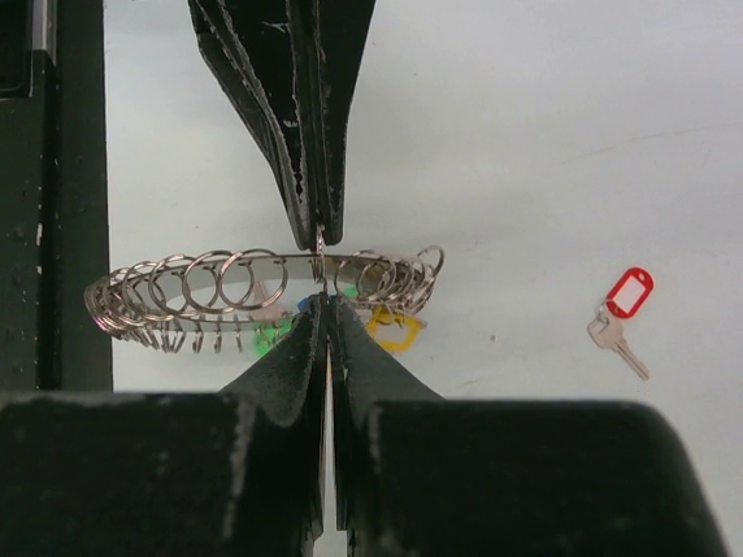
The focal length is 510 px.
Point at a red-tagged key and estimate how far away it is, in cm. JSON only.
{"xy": [626, 297], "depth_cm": 37.0}
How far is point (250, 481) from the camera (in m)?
0.037
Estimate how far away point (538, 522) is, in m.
0.030
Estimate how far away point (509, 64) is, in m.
0.438
